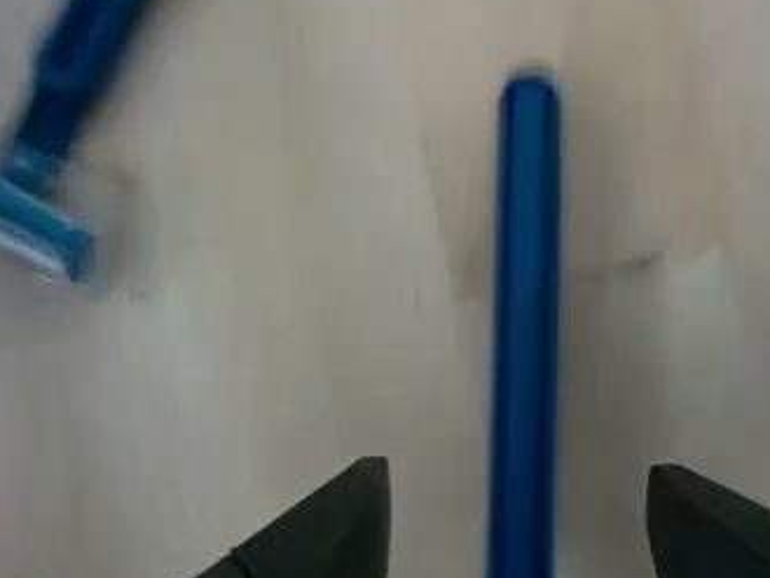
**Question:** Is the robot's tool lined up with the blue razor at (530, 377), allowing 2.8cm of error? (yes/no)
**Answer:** Yes

